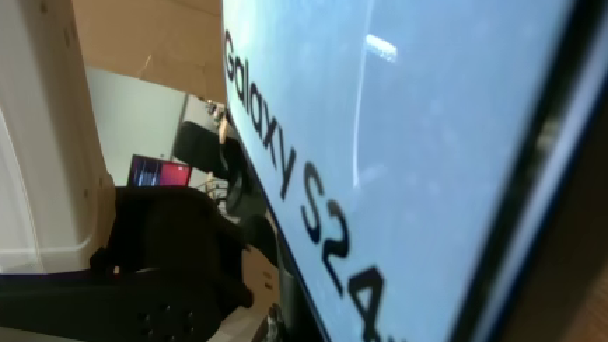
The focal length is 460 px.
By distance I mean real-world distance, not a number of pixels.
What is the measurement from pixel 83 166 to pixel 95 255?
0.174 feet

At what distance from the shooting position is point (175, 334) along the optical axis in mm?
285

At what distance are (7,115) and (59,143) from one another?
0.03 meters

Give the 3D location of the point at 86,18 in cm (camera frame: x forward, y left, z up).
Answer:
(71.5, 34.1, 23.9)

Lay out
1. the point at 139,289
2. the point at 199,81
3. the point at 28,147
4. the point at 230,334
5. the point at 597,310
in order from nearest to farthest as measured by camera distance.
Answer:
1. the point at 28,147
2. the point at 139,289
3. the point at 230,334
4. the point at 597,310
5. the point at 199,81

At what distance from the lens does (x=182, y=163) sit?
3.10 meters

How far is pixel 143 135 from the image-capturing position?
3.27m

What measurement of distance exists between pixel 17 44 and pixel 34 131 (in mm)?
41

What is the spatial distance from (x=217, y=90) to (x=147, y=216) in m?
0.51

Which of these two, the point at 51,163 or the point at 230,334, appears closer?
the point at 51,163

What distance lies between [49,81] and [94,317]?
139 millimetres

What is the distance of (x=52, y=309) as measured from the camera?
0.26 metres

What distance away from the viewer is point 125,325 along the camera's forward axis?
0.28 m

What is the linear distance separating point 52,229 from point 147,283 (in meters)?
0.06

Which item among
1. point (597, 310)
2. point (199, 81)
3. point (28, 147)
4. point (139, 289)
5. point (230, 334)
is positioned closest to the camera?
point (28, 147)

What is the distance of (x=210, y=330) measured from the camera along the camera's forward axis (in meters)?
0.29

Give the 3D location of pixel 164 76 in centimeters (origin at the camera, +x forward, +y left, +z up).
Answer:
(75.5, 23.0, 15.7)

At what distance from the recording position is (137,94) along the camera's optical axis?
10.492 ft

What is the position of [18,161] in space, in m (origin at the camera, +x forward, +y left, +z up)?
(0.220, 0.137, 0.004)

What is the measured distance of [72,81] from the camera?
0.750ft

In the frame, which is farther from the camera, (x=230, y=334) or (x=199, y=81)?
(x=199, y=81)

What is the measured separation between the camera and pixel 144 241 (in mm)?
279
